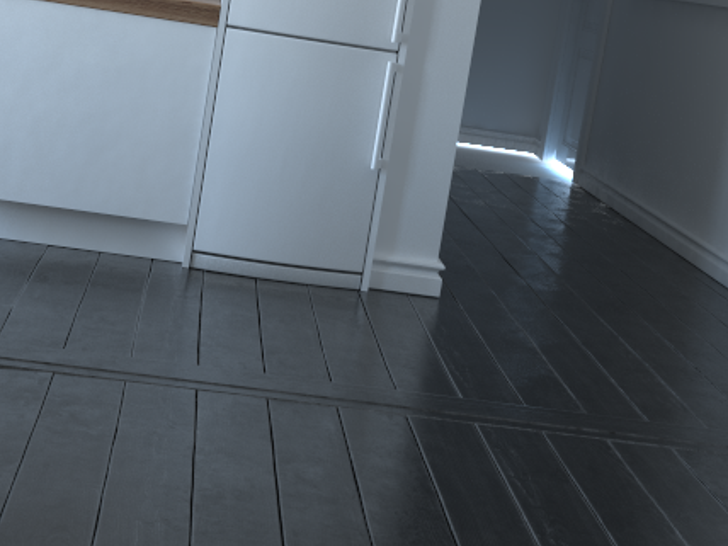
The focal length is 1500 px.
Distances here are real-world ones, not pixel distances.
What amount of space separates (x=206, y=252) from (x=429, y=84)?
0.94m

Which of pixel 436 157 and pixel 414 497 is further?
pixel 436 157

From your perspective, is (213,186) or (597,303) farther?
(597,303)

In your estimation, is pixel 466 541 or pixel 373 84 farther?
pixel 373 84

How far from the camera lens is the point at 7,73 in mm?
4827

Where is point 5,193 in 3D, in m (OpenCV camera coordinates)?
(-1.17, -0.26, 4.91)

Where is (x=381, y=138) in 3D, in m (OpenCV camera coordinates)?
(0.06, -0.45, 4.94)

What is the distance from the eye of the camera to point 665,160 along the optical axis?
7266 mm

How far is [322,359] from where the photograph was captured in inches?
164

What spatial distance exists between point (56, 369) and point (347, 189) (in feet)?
5.09

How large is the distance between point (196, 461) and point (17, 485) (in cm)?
42

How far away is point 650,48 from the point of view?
772 centimetres

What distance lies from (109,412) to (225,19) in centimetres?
180

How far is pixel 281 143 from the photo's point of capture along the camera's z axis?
493 cm

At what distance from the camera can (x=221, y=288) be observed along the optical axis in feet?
15.8

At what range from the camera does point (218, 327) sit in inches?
171

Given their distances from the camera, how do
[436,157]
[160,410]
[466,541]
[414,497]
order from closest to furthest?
1. [466,541]
2. [414,497]
3. [160,410]
4. [436,157]

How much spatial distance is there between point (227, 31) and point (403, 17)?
59 cm

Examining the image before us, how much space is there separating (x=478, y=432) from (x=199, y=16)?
1828 millimetres

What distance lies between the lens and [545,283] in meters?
5.72

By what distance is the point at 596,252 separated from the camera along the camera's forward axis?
657 centimetres

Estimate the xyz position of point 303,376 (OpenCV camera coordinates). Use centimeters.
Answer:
(-16, 27, 399)

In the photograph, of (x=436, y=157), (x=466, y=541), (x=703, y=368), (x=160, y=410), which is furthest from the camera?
(x=436, y=157)
